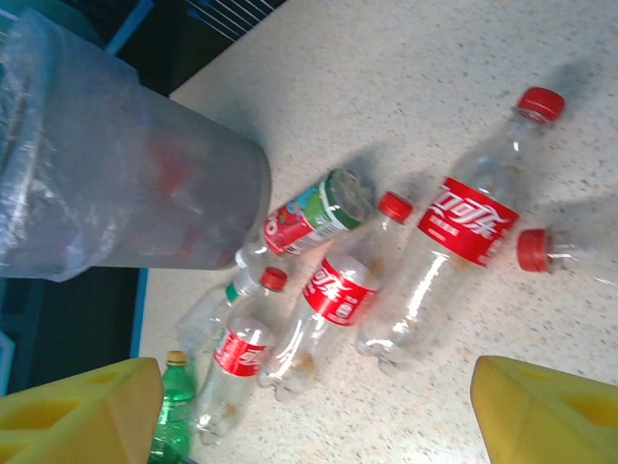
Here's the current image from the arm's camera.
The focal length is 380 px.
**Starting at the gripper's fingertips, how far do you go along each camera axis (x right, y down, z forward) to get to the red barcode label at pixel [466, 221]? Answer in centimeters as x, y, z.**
(11.0, -4.5, 17.4)

